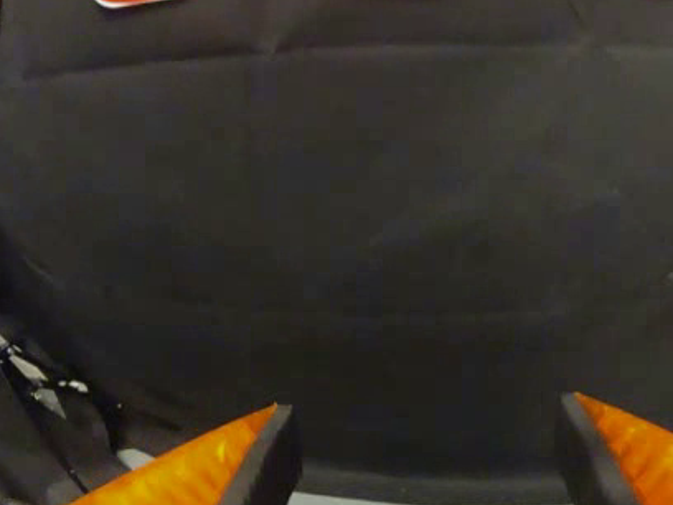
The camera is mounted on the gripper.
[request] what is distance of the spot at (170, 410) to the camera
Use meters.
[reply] 1.067 meters.
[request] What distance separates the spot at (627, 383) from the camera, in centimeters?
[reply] 73.0 centimeters.
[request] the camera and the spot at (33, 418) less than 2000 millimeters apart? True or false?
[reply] True.
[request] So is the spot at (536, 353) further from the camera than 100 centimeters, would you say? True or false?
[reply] False.
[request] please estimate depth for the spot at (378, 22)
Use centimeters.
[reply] 46.7 centimeters.
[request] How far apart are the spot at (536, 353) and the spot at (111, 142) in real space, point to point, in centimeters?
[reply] 64.4 centimeters.
